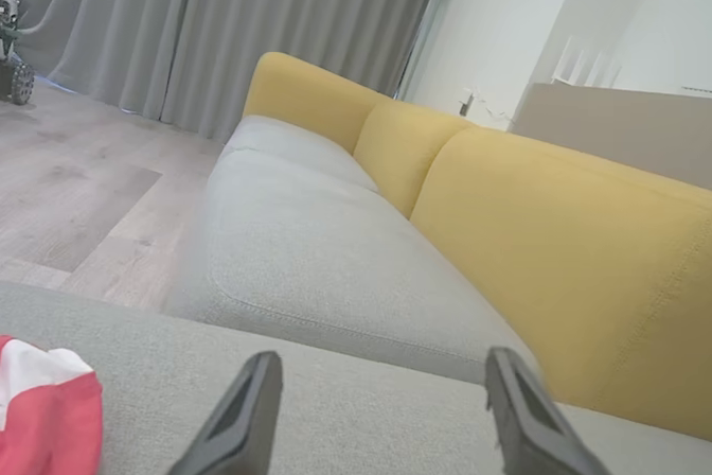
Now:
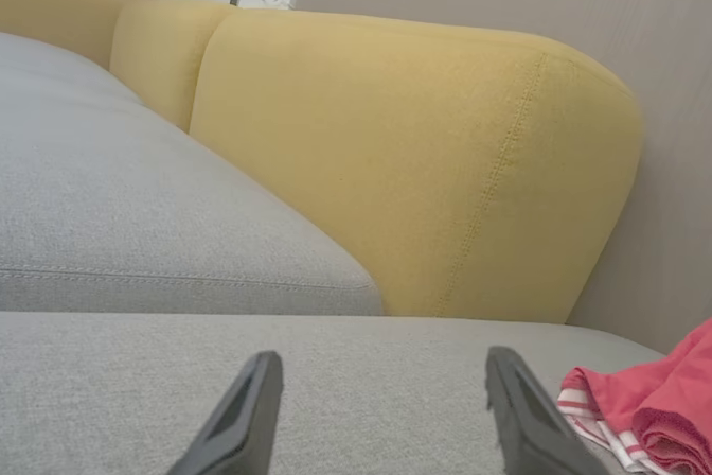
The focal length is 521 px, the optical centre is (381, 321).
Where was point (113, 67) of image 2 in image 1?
[357, 154]
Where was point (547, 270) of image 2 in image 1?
[699, 390]
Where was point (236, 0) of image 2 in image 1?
[466, 110]
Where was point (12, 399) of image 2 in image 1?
[349, 397]
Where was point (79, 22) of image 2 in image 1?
[339, 116]
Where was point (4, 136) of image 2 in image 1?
[306, 227]
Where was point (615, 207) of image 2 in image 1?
out of view
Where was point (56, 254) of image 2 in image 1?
[339, 316]
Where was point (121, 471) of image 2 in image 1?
[397, 440]
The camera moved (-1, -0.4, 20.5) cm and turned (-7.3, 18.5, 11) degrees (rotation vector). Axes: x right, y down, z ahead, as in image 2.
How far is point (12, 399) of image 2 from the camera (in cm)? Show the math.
Match in image 1: (349, 397)
Lens distortion: too large to triangulate
Estimated depth ≈ 19.8 cm
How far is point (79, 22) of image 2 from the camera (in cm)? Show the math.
Match in image 1: (339, 116)
Lens distortion: too large to triangulate
Estimated depth ≈ 213.8 cm
